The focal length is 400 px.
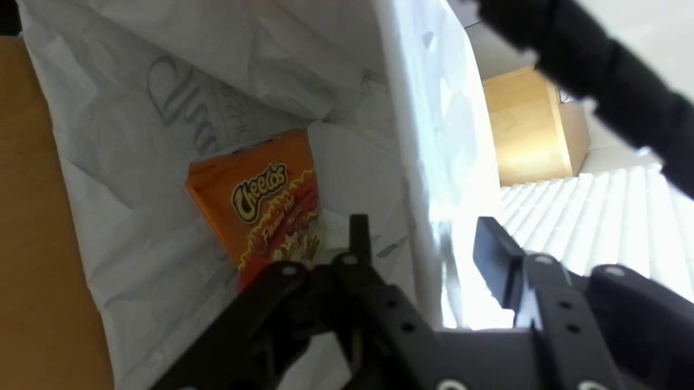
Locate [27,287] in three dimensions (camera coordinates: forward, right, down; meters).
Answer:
(0.210, -0.170, 0.048)

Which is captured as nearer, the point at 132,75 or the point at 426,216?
the point at 426,216

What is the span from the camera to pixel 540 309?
94mm

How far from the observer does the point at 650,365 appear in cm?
10.9

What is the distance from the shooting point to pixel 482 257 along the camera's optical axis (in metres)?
0.158

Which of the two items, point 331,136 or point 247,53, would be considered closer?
point 247,53

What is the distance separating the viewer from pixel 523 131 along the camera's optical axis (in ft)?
5.252

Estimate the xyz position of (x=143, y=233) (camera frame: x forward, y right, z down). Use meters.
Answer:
(0.243, -0.126, 0.023)

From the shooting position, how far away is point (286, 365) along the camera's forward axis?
11.1 cm

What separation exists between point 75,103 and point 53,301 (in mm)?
112

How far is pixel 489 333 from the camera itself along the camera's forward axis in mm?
95

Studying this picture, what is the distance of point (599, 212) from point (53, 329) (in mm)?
1104

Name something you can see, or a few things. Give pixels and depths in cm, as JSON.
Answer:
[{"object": "bin", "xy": [410, 163], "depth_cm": 12.9}]

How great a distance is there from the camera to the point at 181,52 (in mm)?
255

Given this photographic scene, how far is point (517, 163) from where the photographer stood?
1.624 meters

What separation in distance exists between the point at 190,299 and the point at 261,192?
0.084 metres

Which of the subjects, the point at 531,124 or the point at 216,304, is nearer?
the point at 216,304

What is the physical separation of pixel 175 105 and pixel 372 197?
0.174 m
